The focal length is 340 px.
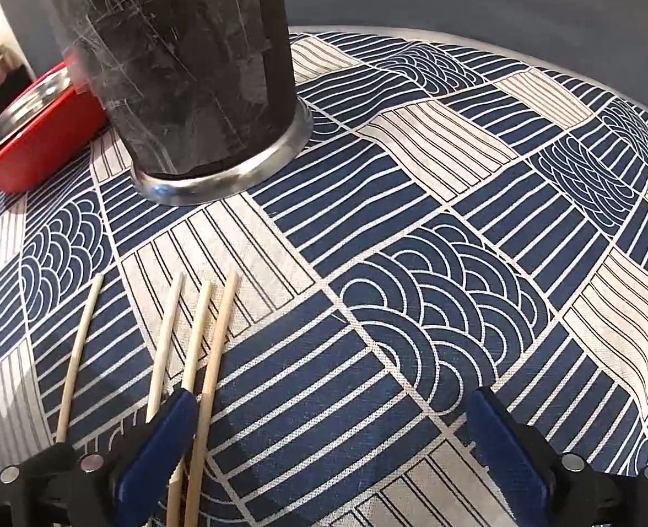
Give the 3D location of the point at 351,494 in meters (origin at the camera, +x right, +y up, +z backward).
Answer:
(0.009, -0.076, -0.094)

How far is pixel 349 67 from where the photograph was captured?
237mm

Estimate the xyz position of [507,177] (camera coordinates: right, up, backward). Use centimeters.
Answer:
(10.1, 5.0, -16.5)

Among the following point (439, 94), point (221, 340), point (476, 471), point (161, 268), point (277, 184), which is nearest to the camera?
point (476, 471)

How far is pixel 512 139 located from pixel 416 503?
0.208 meters

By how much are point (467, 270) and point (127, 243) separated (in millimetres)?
166

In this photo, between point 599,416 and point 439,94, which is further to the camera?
point 439,94

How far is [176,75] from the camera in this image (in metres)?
0.111

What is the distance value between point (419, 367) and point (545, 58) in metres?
0.341

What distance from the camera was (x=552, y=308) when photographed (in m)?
0.124

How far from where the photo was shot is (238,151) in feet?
0.514

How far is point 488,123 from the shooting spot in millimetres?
192

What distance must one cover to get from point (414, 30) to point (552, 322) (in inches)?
11.61

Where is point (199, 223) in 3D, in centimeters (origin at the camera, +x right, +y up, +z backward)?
(-6.1, 2.1, -15.9)

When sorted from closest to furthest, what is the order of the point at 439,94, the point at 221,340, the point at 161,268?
the point at 221,340 → the point at 161,268 → the point at 439,94

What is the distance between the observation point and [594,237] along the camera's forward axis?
14.3cm

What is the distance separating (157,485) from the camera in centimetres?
6.8

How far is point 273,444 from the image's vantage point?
104 millimetres

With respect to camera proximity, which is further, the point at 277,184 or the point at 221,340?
the point at 277,184

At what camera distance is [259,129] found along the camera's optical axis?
156 millimetres

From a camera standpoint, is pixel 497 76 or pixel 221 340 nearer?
pixel 221 340

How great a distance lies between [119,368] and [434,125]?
0.214 m

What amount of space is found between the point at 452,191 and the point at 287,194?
0.083 metres
